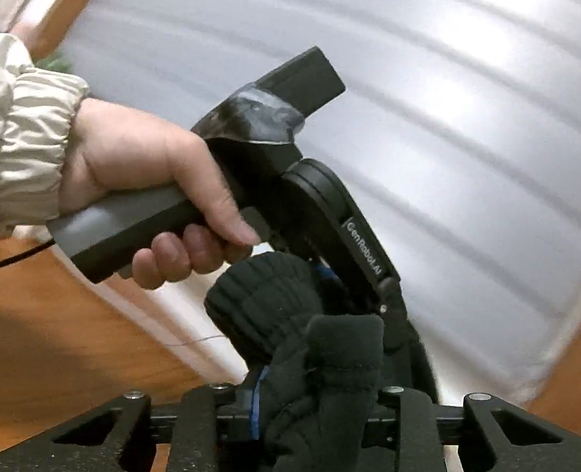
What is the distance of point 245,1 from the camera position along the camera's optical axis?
624 millimetres

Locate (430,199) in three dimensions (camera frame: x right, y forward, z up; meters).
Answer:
(0.162, 0.439, 0.046)

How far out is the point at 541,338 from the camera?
0.36 meters

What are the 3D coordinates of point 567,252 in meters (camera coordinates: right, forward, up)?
(0.305, 0.359, -0.009)

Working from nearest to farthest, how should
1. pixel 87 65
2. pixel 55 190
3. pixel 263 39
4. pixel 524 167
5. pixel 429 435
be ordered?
pixel 429 435
pixel 55 190
pixel 524 167
pixel 263 39
pixel 87 65

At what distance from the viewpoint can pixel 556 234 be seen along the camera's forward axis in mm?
368

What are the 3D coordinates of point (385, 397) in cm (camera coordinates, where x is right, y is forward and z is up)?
(2.7, 10.4, -4.6)

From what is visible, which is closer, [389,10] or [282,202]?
[282,202]

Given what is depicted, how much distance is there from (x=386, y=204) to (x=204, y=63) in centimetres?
41.0

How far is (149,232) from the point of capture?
0.22 m

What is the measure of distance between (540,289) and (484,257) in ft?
0.24

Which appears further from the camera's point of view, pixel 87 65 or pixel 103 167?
pixel 87 65

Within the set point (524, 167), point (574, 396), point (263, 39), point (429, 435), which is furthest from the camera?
point (263, 39)

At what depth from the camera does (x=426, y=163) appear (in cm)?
44.7

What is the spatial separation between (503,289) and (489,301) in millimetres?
21

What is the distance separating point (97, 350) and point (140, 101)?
1.569 ft

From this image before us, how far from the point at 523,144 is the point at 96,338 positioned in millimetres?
546

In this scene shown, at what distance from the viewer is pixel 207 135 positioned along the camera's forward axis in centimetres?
21.7

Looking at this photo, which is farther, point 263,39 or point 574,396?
point 263,39

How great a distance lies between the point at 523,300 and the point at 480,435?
1.228ft

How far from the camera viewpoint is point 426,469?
0.06 metres

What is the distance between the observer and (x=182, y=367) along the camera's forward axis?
0.46 metres

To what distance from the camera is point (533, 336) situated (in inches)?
14.23
